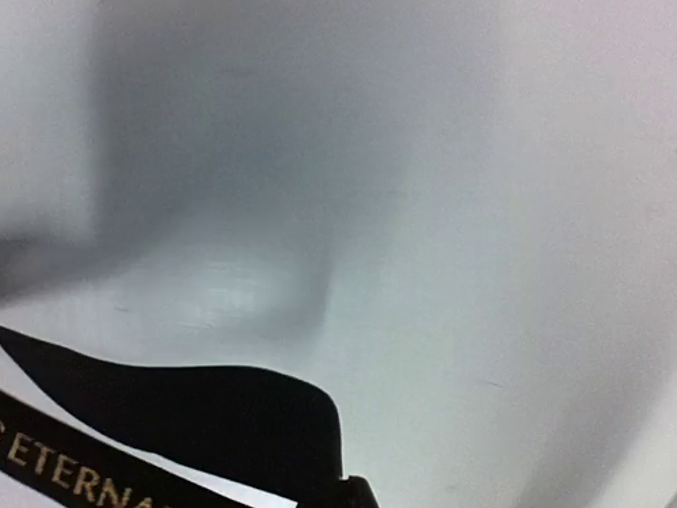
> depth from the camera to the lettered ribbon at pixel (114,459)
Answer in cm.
The lettered ribbon at pixel (114,459) sits about 10.0 centimeters away.
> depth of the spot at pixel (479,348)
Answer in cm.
The spot at pixel (479,348) sits about 15.9 centimeters away.
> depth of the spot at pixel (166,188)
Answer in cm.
The spot at pixel (166,188) sits about 11.9 centimeters away.
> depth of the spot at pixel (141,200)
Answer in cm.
The spot at pixel (141,200) sits about 11.9 centimeters away.
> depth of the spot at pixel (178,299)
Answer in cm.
The spot at pixel (178,299) sits about 13.2 centimeters away.
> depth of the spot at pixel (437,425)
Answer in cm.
The spot at pixel (437,425) sits about 17.2 centimeters away.
